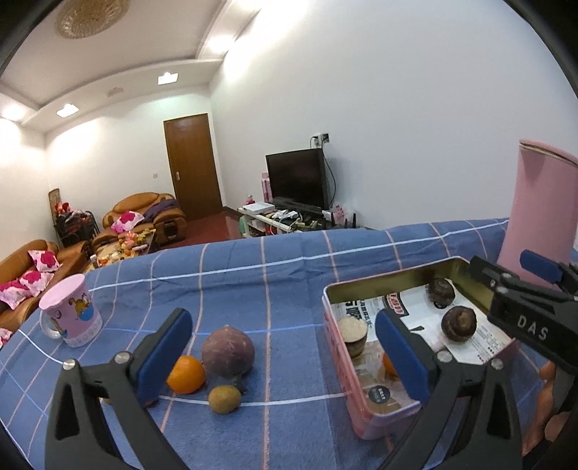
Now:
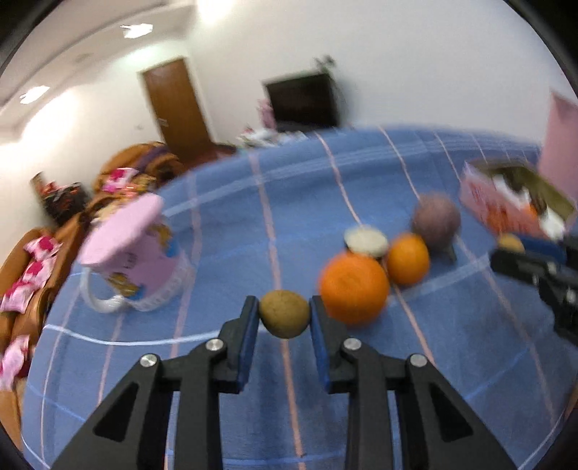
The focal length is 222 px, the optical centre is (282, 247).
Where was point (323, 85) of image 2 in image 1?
[316, 161]
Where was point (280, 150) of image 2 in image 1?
[171, 257]
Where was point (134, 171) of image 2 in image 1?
[142, 218]
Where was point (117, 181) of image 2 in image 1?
[125, 223]
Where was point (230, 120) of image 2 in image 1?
[238, 186]
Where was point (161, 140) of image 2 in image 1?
[172, 193]
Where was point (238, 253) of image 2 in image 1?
[122, 331]
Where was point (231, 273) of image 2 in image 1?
[111, 342]
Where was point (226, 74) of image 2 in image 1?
[239, 139]
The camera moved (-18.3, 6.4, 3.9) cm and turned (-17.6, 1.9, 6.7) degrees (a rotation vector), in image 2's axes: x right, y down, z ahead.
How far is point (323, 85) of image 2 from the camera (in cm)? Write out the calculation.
Same point in image 1: (316, 161)
Lens distortion: too large to triangulate
Depth by eye ≈ 118.0 cm
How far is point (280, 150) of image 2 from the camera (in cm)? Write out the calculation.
Same point in image 1: (171, 257)
Lens distortion: too large to triangulate
Depth by eye ≈ 26.3 cm
